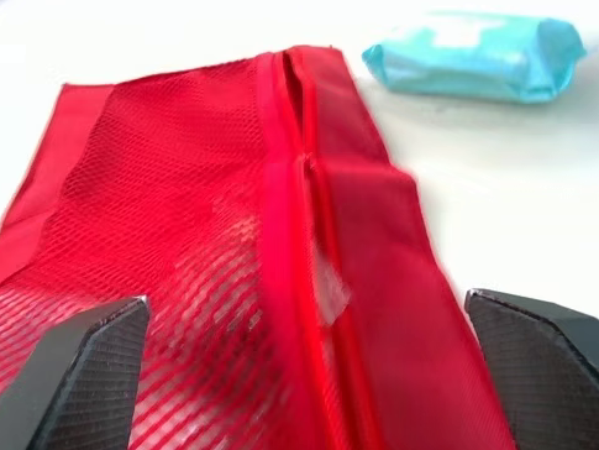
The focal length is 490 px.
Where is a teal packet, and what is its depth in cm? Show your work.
Position in the image: (467, 55)
Endpoints: (370, 47), (574, 64)
Span in pixels = sqrt((574 - 370)^2 + (64 - 47)^2) = 205 px
Physical span ≈ 9.3 cm
Distance from the camera = focal length * physical span / span in pixels = 490 * 9.3 / 205 = 22.2 cm
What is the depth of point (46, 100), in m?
0.313
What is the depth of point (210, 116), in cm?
23.9
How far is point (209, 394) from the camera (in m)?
0.123
